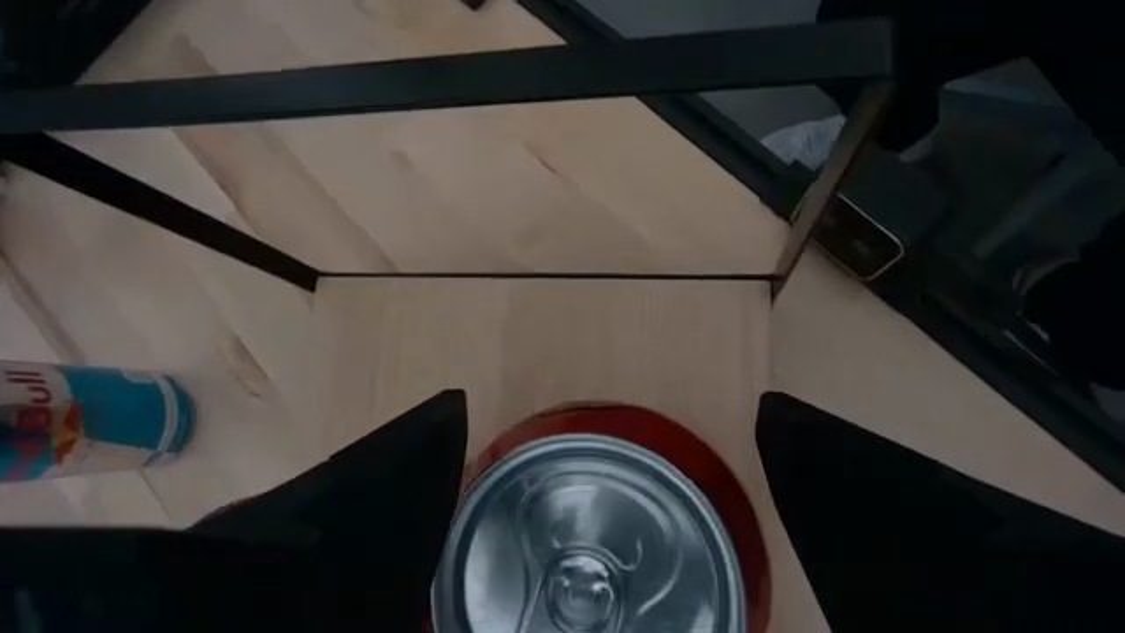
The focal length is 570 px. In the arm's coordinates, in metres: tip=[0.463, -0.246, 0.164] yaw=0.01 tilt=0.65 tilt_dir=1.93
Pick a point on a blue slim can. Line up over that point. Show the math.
Blue slim can: at (92, 419)
Where the gripper would land: (618, 421)
Gap right in the image ≈ -0.255 m
Gap up in the image ≈ 0.014 m
Image right, in the arm's axes = (cos(yaw), sin(yaw)) = (cos(0.01), sin(0.01)) = (1.000, 0.010)
Image up, in the arm's axes = (-sin(yaw), cos(yaw)) = (-0.010, 1.000)
Move = gap right × image right + gap up × image up = -0.255 × (1.000, 0.010) + 0.014 × (-0.010, 1.000) = (-0.255, 0.011) m
New position = tip + move = (0.463, -0.246) + (-0.255, 0.011) = (0.208, -0.235) m
Distance to move = √((-0.255)² + 0.011²) = 0.255 m
Lined up before the move (within 0.02 m)? 0.255 ≥ 0.02, so no
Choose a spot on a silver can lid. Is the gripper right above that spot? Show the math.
Silver can lid: at (591, 551)
Where the gripper would land: (618, 421)
Gap right in the image ≈ -0.003 m
Gap up in the image ≈ -0.023 m
Image right, in the arm's axes = (cos(yaw), sin(yaw)) = (cos(0.01), sin(0.01)) = (1.000, 0.010)
Image up, in the arm's axes = (-sin(yaw), cos(yaw)) = (-0.010, 1.000)
Move = gap right × image right + gap up × image up = -0.003 × (1.000, 0.010) + (-0.023) × (-0.010, 1.000) = (-0.003, -0.023) m
New position = tip + move = (0.463, -0.246) + (-0.003, -0.023) = (0.460, -0.269) m
Distance to move = √((-0.003)² + (-0.023)²) = 0.023 m
Lined up (within 0.02 m)? 0.023 ≥ 0.02, so no
